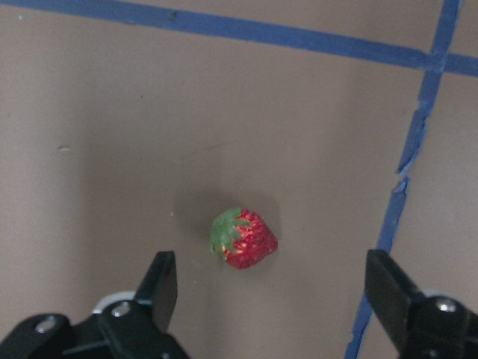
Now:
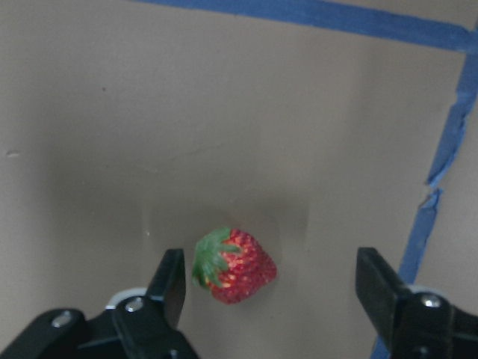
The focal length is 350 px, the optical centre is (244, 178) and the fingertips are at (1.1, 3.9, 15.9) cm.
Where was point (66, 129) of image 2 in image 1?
[108, 129]
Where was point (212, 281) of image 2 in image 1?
[228, 248]
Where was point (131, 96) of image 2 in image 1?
[163, 102]
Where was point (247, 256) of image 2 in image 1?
[255, 228]
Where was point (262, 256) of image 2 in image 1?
[267, 231]
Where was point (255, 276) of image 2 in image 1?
[261, 245]
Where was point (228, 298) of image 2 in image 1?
[240, 263]
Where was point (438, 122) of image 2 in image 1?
[405, 123]
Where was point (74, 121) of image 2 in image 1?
[115, 122]
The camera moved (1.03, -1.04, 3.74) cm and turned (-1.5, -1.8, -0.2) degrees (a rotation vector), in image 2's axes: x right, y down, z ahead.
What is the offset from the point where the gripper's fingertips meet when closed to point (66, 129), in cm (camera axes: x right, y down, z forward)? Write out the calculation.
In image 1: (108, 129)
Lens distortion: small
Corrected for the turn = (108, 129) rotated by (1.5, 1.8, 0.2) degrees = (120, 120)
Parallax in x = 120 - 66 = 54 px
Pixels from centre = 120 - 244 = -124 px
Depth = (focal length × move right - pixels from centre × move ahead) / parallax = (350 × 1.03 - (-124) × 3.74) / 54 = (360.5 - (-463.76)) / 54 = 824.26 / 54 = 15.3 cm
Right of the camera = (x - centre x) × depth / focal length = (66 - 244) × 15.3 / 350 = -7.8 cm
Down from the camera = (y - centre y) × depth / focal length = (129 - 178) × 15.3 / 350 = -2.1 cm
From the fingertips = (right, down, depth) - fingertips = (-7.8, -2.1, 15.3) - (1.1, 3.9, 15.9) = (-8.9, -6.0, -0.6) cm
Between the fingers? no
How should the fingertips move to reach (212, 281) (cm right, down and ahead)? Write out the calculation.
In image 1: (228, 248)
Lens distortion: small
Corrected for the turn = (228, 248) rotated by (1.5, 1.8, 0.2) degrees = (239, 238)
Parallax in y = 238 - 281 = -43 px
Pixels from centre = 238 - 178 = 60 px
Depth = (focal length × move down - pixels from centre × move ahead) / parallax = (350 × (-1.04) - 60 × 3.74) / (-43) = (-364 - 224.4) / (-43) = -588.4 / (-43) = 13.7 cm
Right of the camera = (x - centre x) × depth / focal length = (212 - 244) × 13.7 / 350 = -1.3 cm
Down from the camera = (y - centre y) × depth / focal length = (281 - 178) × 13.7 / 350 = 4.0 cm
From the fingertips = (right, down, depth) - fingertips = (-1.3, 4.0, 13.7) - (1.1, 3.9, 15.9) = (-2.4, 0.1, -2.2) cm
Between the fingers? maybe
